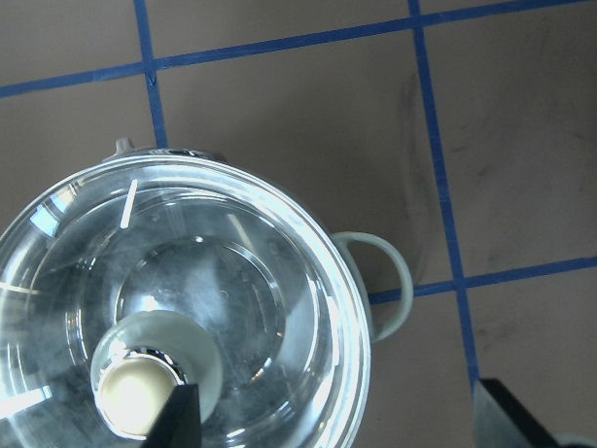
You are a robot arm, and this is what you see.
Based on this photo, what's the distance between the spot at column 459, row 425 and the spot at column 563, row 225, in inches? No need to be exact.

8 in

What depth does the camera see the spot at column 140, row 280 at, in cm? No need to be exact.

34 cm

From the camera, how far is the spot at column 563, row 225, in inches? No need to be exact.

16 in

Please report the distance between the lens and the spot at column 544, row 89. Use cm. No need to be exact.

40 cm

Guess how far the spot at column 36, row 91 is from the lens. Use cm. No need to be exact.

40 cm

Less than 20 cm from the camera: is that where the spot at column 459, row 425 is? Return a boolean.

false

